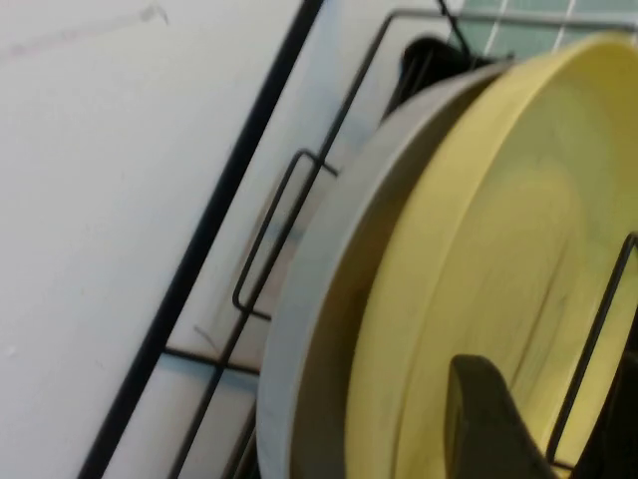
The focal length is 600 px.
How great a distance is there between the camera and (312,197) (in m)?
0.30

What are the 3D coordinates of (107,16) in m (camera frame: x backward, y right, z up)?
(-0.206, -0.072, 0.077)

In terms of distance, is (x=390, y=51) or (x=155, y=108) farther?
(x=390, y=51)

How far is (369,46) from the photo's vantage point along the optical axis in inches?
11.92

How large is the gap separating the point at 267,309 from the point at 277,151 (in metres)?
0.08

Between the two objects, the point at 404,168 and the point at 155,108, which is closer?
the point at 404,168

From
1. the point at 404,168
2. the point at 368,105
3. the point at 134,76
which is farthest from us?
the point at 368,105

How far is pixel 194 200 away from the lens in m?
0.25

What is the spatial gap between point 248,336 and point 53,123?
134mm

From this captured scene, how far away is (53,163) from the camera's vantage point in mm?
203

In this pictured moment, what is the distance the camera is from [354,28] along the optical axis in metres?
0.29

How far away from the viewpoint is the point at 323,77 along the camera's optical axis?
0.935ft

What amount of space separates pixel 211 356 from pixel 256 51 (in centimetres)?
13.6

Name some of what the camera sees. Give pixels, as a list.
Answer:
- yellow plate [499, 249]
- grey plate [319, 280]

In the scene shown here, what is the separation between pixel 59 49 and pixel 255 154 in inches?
3.63

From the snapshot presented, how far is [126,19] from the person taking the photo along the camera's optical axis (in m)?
0.21

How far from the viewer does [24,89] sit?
0.19 metres

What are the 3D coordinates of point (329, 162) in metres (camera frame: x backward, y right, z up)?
(-0.303, 0.004, 0.042)
